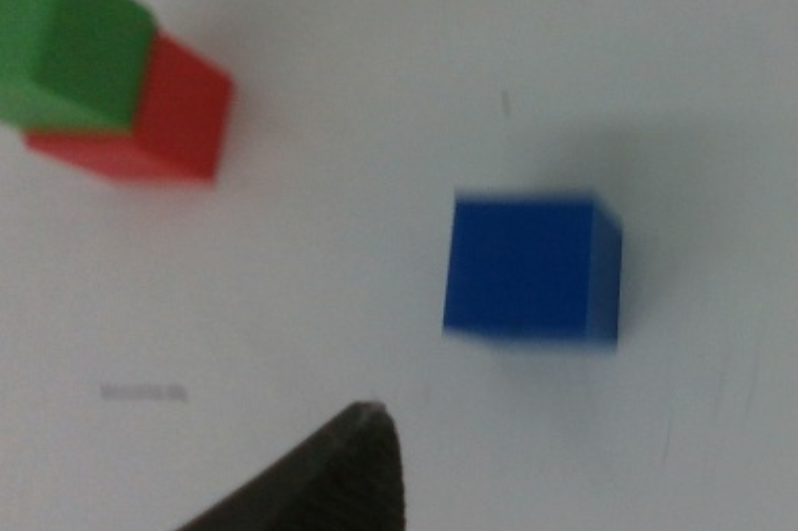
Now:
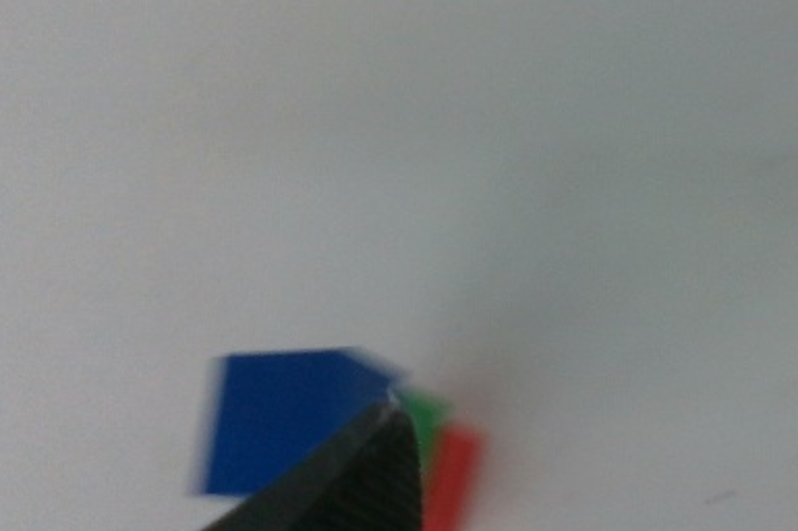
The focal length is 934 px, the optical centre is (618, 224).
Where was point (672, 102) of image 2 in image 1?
out of view
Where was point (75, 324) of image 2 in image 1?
out of view
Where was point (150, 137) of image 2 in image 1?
out of view
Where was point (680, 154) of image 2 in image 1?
out of view
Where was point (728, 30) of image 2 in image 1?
out of view
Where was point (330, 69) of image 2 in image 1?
out of view
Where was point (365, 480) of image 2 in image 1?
on the gripper
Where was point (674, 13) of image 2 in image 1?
out of view
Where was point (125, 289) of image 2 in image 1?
out of view
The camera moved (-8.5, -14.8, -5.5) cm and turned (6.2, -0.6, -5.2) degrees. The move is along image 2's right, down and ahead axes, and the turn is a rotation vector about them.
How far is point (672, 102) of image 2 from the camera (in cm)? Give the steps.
Match in image 1: out of view, so can't triangulate
Depth ~ 52.4 cm
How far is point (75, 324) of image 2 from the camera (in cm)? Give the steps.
Match in image 1: out of view, so can't triangulate
Depth ~ 53.0 cm
